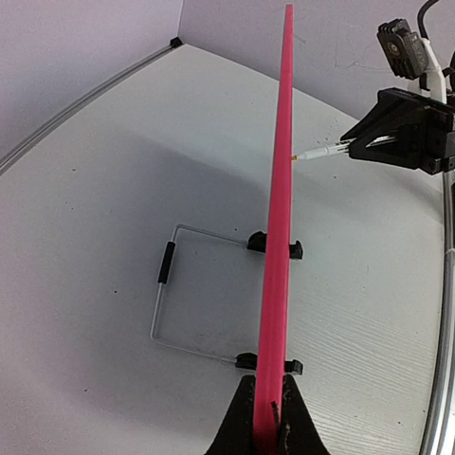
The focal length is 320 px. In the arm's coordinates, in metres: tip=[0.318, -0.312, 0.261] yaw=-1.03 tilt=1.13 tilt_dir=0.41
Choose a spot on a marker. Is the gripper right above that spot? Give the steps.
Marker: at (340, 147)
Going straight down, the gripper lands at: (205, 420)
Gap right in the picture ≈ 0.078 m
Gap up in the picture ≈ 0.207 m
Picture right, in the arm's axes = (cos(yaw), sin(yaw)) = (cos(-1.03), sin(-1.03)) = (0.515, -0.857)
Picture up, in the arm's axes = (-sin(yaw), cos(yaw)) = (0.857, 0.515)
Move = gap right × picture right + gap up × picture up = 0.078 × (0.515, -0.857) + 0.207 × (0.857, 0.515) = (0.218, 0.040) m
Target = tip + move = (0.318, -0.312) + (0.218, 0.040) = (0.536, -0.272) m
Length of the move = √(0.218² + 0.040²) = 0.222 m
Lined up (within 0.02 m)? 0.222 ≥ 0.02, so no
